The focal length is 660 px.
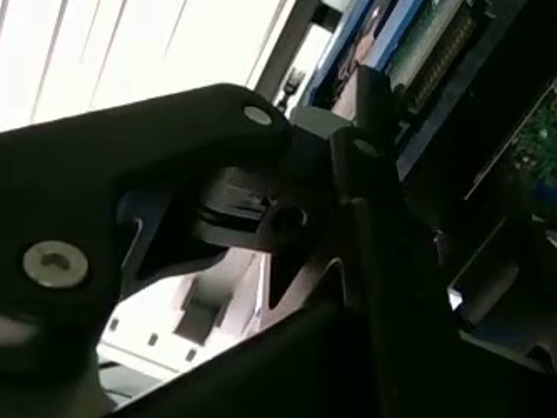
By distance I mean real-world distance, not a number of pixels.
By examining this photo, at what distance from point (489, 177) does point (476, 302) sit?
28 mm

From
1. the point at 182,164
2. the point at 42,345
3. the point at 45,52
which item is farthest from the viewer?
the point at 45,52

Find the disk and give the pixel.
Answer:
[414,20]

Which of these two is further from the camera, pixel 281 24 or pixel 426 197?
pixel 281 24

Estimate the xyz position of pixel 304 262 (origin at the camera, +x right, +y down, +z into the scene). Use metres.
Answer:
(0.005, 0.009, 0.114)

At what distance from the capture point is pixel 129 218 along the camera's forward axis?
0.314 feet

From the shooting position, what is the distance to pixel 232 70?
1.631 ft

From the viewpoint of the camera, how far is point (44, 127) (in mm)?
91

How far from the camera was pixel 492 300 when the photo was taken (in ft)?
0.390

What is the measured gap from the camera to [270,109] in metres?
0.114

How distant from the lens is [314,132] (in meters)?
0.121

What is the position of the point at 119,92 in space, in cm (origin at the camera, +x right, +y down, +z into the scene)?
(-12.0, -9.0, 52.4)

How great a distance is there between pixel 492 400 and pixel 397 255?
0.073ft

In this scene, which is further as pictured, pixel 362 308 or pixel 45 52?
pixel 45 52

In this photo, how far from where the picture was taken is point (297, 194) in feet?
0.358

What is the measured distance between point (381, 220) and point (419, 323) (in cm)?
2.0

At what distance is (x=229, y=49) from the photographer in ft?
1.600

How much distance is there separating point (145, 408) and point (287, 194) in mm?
49
